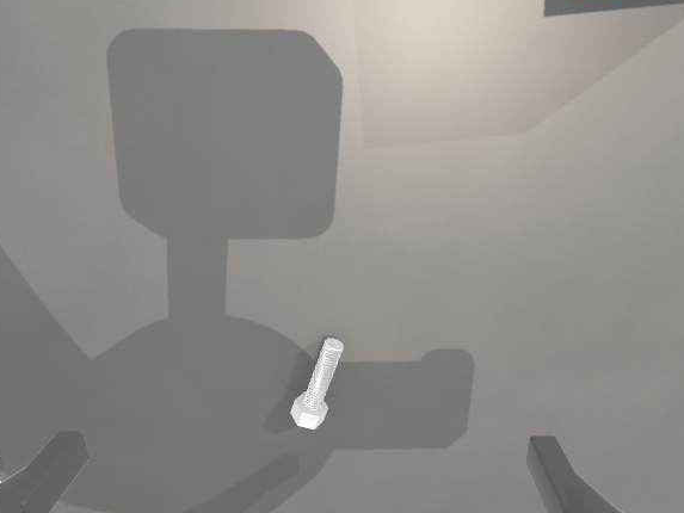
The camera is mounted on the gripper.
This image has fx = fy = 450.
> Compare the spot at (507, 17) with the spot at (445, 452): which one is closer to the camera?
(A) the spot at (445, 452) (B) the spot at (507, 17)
B
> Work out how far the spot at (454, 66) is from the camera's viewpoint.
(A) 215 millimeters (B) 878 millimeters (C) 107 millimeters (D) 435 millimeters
C
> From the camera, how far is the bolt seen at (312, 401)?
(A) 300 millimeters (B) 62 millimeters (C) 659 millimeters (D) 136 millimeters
D
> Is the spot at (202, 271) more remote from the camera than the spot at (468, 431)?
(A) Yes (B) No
B
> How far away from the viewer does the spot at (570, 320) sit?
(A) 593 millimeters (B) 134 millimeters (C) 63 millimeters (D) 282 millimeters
B
